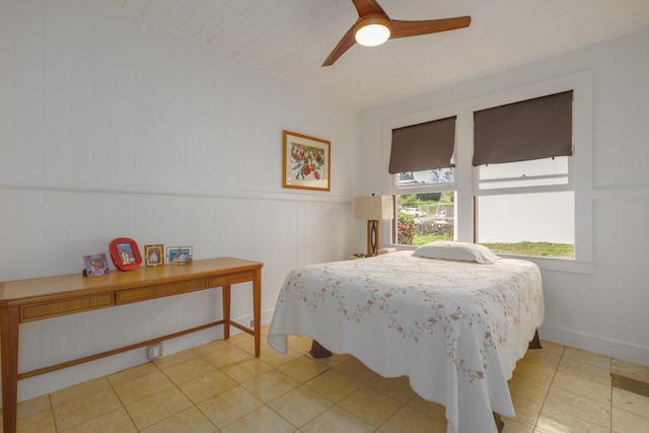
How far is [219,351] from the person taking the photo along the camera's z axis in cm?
255

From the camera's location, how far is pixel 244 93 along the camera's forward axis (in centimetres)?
296

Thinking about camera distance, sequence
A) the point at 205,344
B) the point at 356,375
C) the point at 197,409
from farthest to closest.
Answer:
the point at 205,344
the point at 356,375
the point at 197,409

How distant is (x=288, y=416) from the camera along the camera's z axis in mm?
1737

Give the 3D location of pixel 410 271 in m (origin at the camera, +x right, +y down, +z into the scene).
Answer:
(0.64, 0.41, 2.24)

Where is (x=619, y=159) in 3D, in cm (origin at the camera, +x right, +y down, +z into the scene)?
(242, -47, 248)

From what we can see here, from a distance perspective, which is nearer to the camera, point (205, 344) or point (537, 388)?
point (537, 388)

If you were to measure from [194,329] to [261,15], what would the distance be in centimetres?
250

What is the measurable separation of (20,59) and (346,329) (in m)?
2.60

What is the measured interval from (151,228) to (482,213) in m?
3.23

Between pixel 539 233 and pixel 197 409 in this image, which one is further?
pixel 539 233

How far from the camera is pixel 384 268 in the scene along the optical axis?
92.9 inches

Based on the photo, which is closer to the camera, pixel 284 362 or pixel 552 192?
pixel 284 362

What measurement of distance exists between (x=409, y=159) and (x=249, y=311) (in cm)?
257

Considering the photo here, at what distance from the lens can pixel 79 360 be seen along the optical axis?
1.93m

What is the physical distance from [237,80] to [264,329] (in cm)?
247

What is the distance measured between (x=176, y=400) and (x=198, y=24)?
2.71 metres

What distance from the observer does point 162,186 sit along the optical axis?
242cm

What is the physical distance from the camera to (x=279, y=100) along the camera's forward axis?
10.7ft

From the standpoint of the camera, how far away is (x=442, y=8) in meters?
2.14

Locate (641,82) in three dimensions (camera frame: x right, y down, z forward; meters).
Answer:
(2.51, -1.06, 2.39)

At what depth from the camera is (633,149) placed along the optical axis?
2424 millimetres

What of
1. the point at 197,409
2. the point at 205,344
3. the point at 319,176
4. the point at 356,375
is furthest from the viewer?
the point at 319,176
